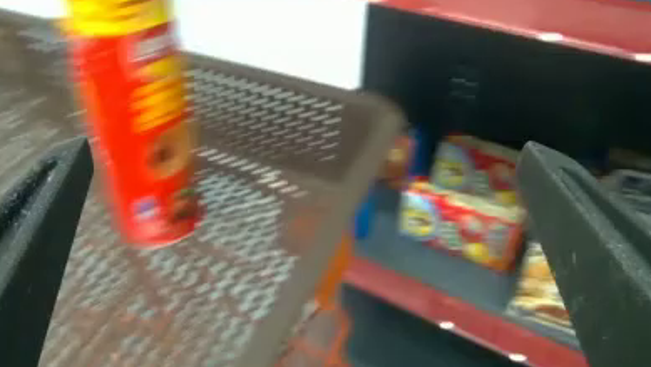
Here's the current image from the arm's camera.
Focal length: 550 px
Question: Calculate the distance from the spot at pixel (454, 156) to the spot at pixel (467, 99). Use mm.
Answer: approx. 81 mm

Question: From the camera, how far is the spot at pixel (467, 99) in mm?
Answer: approx. 806 mm

Question: depth from camera for the spot at pixel (302, 149)
Use mm.
Answer: approx. 458 mm

Question: Give the depth of the spot at pixel (179, 352) relative to the camera. Use mm.
Answer: approx. 358 mm

